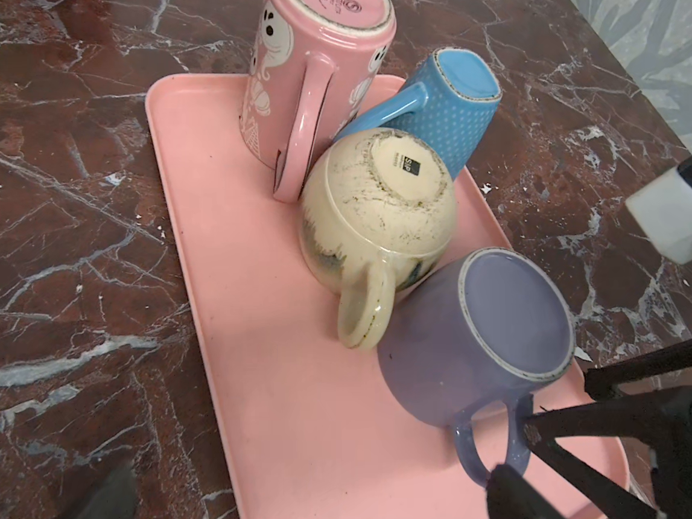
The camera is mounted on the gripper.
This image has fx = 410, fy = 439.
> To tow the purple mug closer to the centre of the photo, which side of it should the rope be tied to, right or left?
left
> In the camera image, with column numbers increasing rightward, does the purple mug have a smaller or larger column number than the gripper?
larger
